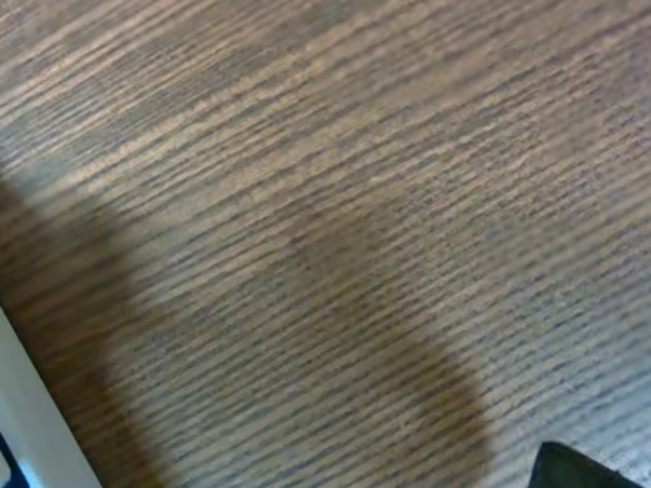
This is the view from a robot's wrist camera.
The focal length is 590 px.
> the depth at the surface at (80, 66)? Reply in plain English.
The depth of the surface at (80, 66) is 4.6 inches.
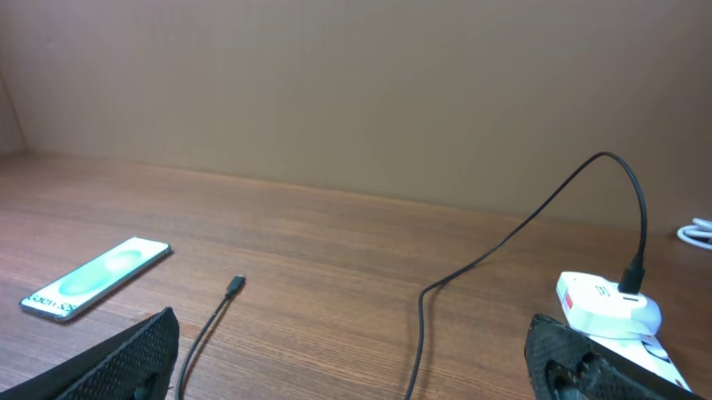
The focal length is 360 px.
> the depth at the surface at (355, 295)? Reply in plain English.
The depth of the surface at (355, 295) is 15.9 inches.
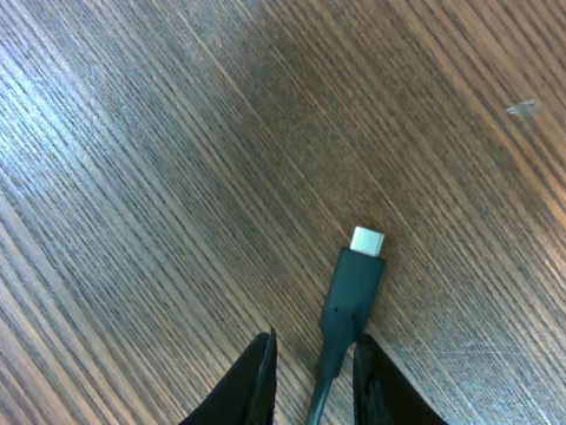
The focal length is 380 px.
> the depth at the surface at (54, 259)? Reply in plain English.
The depth of the surface at (54, 259) is 4.7 inches.
